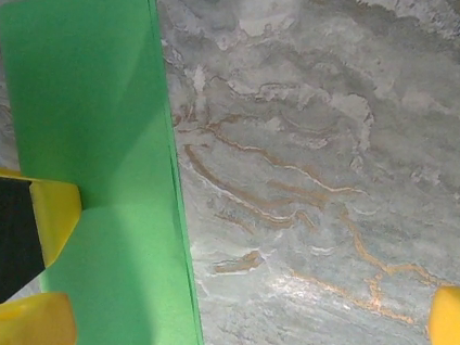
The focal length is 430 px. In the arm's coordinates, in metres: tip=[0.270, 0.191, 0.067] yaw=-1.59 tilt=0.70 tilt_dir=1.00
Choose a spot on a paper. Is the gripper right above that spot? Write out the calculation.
Paper: at (111, 247)
Going straight down, the gripper lands at: (346, 245)
Offset right in the image ≈ -0.119 m
Offset up in the image ≈ -0.021 m
Image right, in the arm's axes = (cos(yaw), sin(yaw)) = (cos(-1.59), sin(-1.59)) = (-0.019, -1.000)
Image up, in the arm's axes = (-sin(yaw), cos(yaw)) = (1.000, -0.019)
Move = offset right × image right + offset up × image up = -0.119 × (-0.019, -1.000) + (-0.021) × (1.000, -0.019) = (-0.019, 0.119) m
Goal = tip + move = (0.270, 0.191) + (-0.019, 0.119) = (0.251, 0.310) m
Length of the move = √((-0.019)² + 0.119²) = 0.121 m
Lined up (within 0.02 m)? 0.121 ≥ 0.02, so no
